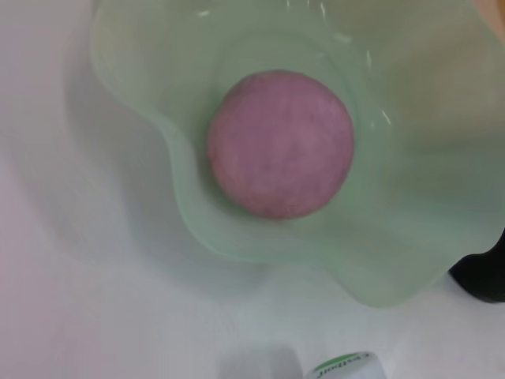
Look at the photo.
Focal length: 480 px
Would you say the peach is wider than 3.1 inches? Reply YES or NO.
NO

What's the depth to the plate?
6.6 inches

